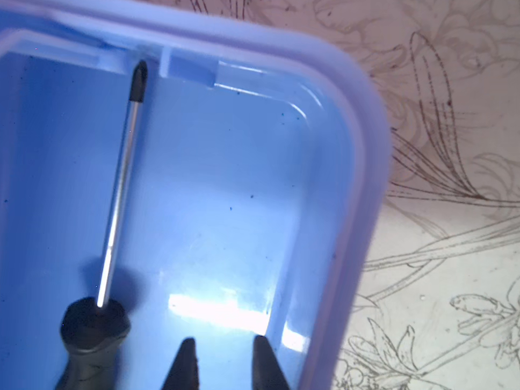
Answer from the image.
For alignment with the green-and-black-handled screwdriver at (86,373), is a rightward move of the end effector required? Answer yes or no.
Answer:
no
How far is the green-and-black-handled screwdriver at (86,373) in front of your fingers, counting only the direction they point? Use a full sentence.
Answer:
Along the tool axis, the green-and-black-handled screwdriver at (86,373) sits beyond the tool tip by 0.033 m.
